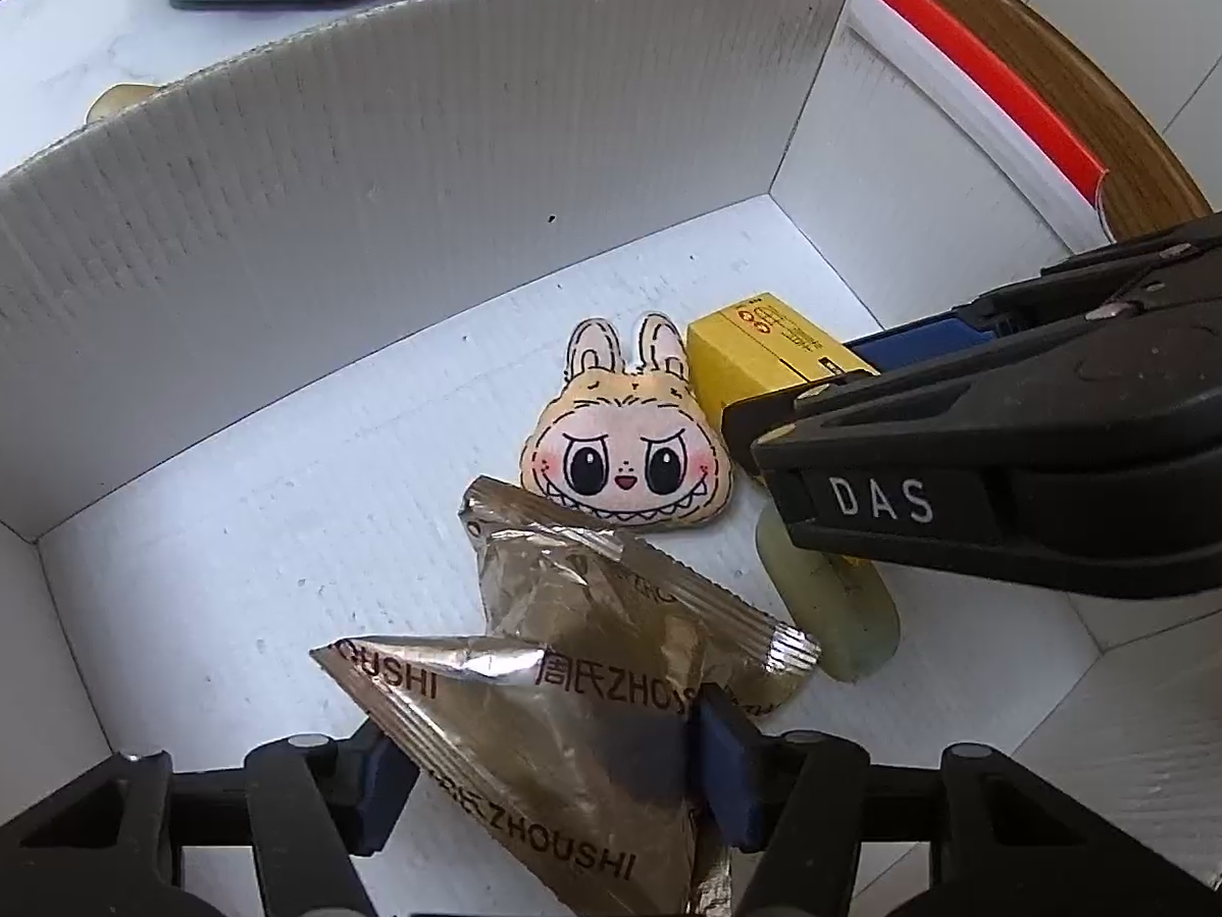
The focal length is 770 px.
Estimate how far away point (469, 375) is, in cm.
21.9
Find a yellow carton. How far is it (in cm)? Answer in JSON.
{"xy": [750, 349], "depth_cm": 18.4}
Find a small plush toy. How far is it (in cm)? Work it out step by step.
Location: (625, 446)
Endpoints: (561, 392), (725, 451)
Span in the image = sqrt((725 - 561)^2 + (451 - 392)^2) = 174 px
Actual span: about 4.4 cm
Depth = focal length * actual span / span in the image = 770 * 4.4 / 174 = 19.5 cm
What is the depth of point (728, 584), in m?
0.20
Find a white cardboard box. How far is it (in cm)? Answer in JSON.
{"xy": [155, 423], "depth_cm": 18.4}
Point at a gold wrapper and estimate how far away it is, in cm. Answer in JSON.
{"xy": [552, 722], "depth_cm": 12.2}
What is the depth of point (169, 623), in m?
0.19
